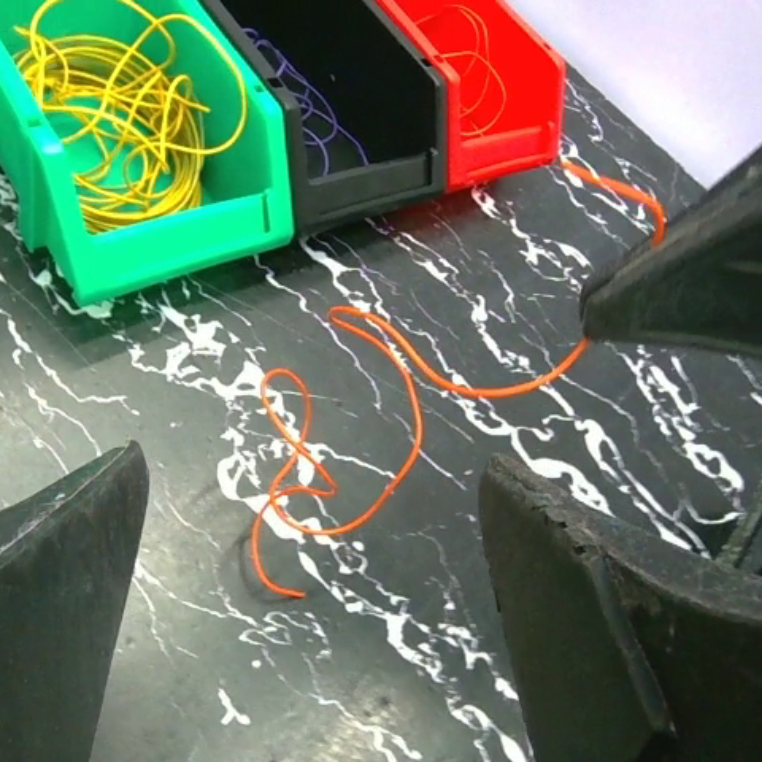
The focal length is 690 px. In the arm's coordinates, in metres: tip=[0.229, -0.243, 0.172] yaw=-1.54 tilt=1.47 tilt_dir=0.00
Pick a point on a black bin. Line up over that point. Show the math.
Black bin: at (327, 43)
Going straight down, the gripper lands at: (175, 636)
Error right in the image: about 0.046 m
Error up in the image: about 0.369 m
Image right, in the arm's axes = (cos(yaw), sin(yaw)) = (cos(-1.54), sin(-1.54)) = (0.031, -1.000)
Image up, in the arm's axes = (-sin(yaw), cos(yaw)) = (1.000, 0.031)
Move = error right * image right + error up * image up = 0.046 * (0.031, -1.000) + 0.369 * (1.000, 0.031) = (0.370, -0.035) m
New position = tip + move = (0.229, -0.243) + (0.370, -0.035) = (0.599, -0.278) m
Length of the move = sqrt(0.370^2 + (-0.035)^2) = 0.372 m
Lined up already (within 0.02 m)? 0.372 >= 0.02, so no
